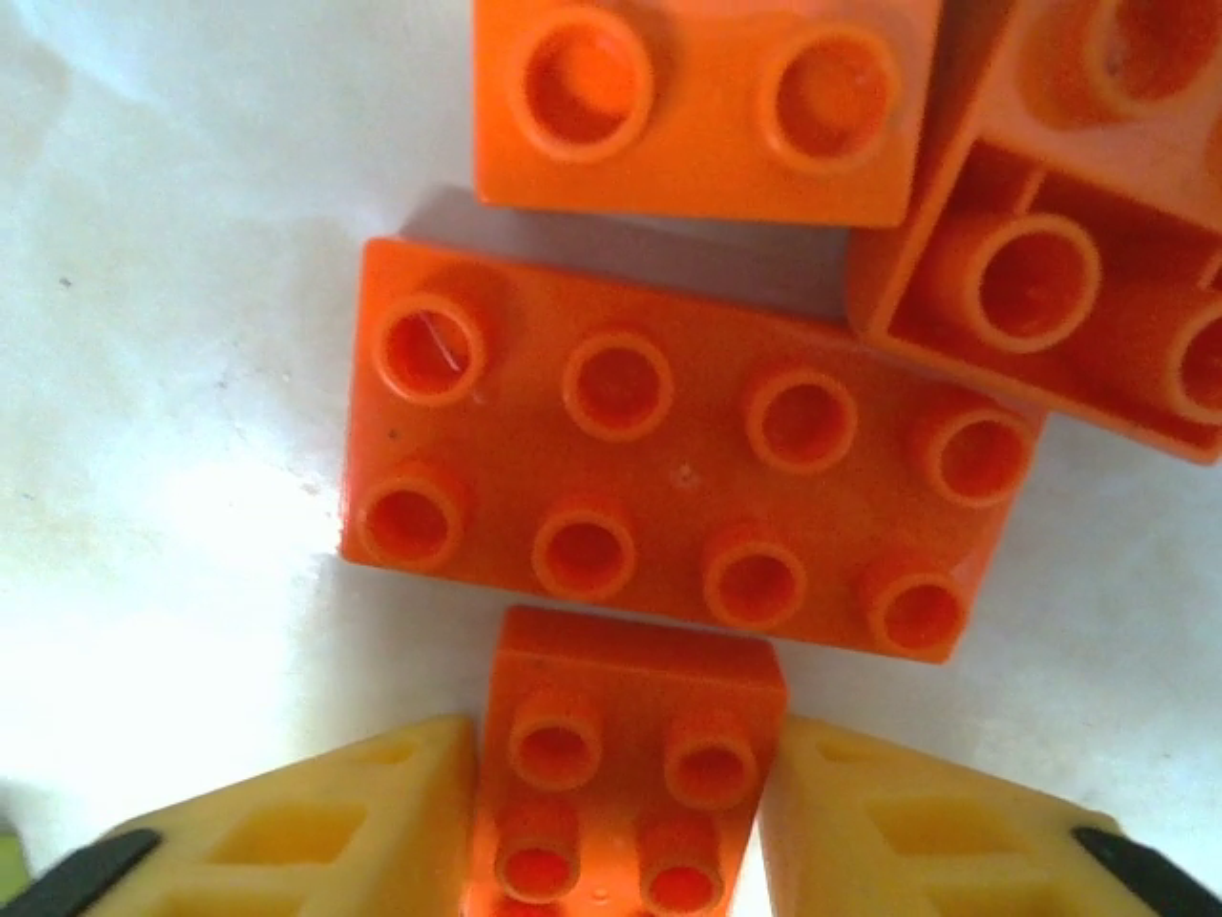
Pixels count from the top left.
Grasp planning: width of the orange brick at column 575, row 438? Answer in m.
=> 0.030
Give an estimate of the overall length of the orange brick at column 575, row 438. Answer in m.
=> 0.060
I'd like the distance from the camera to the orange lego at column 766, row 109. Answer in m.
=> 0.048
